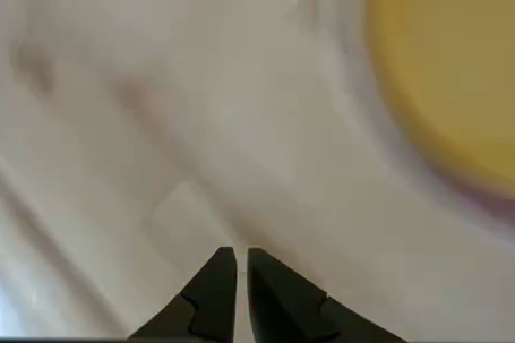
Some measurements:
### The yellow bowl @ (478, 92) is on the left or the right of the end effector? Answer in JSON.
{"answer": "right"}

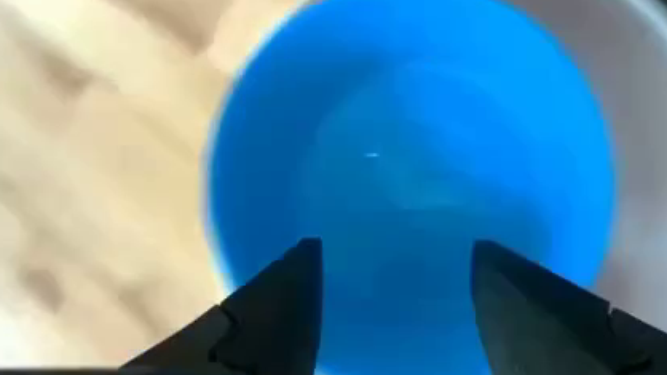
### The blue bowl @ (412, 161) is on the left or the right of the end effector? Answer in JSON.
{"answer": "right"}

